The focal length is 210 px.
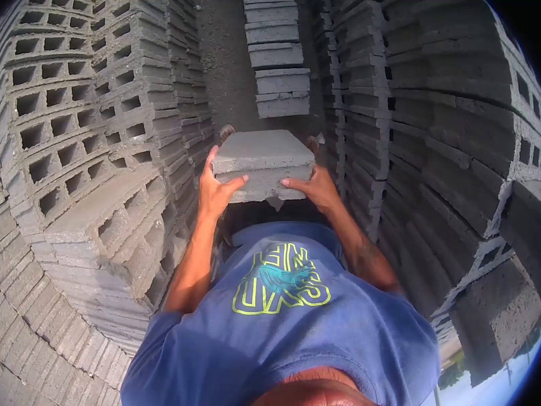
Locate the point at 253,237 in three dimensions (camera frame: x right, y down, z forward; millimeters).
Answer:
(-45, 92, 549)

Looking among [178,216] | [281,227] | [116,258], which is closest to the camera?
[116,258]

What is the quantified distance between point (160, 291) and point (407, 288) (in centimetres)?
66.4

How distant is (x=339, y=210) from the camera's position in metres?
0.401

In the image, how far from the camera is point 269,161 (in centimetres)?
39.2

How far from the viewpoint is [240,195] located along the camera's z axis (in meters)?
0.423

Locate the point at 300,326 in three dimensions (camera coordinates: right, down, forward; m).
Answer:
(0.032, 0.120, 0.176)

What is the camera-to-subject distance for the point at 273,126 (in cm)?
115.1

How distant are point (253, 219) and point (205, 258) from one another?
0.818 ft

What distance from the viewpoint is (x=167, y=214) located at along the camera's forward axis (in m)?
0.598

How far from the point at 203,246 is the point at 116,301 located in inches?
11.46

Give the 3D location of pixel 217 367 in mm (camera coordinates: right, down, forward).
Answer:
(-43, 147, 138)

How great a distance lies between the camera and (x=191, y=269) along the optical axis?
0.363 meters

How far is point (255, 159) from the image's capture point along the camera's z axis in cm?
39.0

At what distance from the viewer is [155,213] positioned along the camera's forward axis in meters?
0.528

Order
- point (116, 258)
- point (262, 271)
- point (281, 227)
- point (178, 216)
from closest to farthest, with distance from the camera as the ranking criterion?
point (262, 271), point (116, 258), point (281, 227), point (178, 216)

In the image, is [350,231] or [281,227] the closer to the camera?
[350,231]

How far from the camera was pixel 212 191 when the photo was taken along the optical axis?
381 mm

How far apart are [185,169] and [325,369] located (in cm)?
79.6

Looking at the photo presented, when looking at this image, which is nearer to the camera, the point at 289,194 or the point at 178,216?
the point at 289,194

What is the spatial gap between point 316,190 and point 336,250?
0.210m

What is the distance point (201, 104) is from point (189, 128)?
0.822 feet
